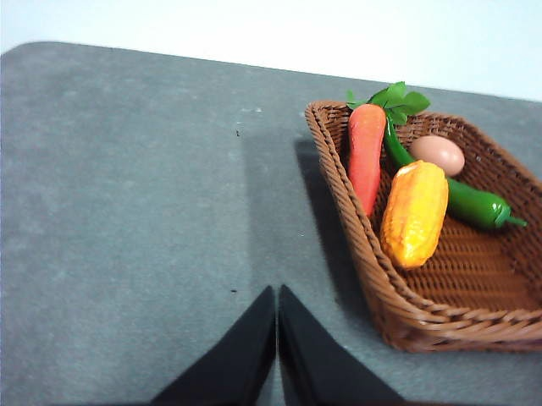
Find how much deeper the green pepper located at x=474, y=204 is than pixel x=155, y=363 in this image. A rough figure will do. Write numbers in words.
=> Five inches
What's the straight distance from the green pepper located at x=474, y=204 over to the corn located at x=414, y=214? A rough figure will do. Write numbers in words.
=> Four inches
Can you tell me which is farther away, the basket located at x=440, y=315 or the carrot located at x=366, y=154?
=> The carrot
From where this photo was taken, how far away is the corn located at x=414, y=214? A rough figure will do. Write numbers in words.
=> Eleven inches
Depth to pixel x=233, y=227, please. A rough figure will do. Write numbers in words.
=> Thirteen inches
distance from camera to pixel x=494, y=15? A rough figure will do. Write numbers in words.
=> Twenty-seven inches
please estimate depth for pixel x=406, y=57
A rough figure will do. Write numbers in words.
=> Twenty-nine inches
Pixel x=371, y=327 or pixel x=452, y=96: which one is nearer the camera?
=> Pixel x=371, y=327
